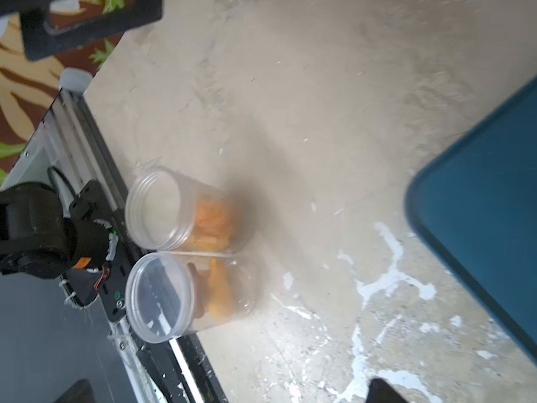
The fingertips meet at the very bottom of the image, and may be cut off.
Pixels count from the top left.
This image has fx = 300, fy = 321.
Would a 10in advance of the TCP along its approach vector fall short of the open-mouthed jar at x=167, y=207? No.
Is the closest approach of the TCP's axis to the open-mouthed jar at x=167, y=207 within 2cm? No.
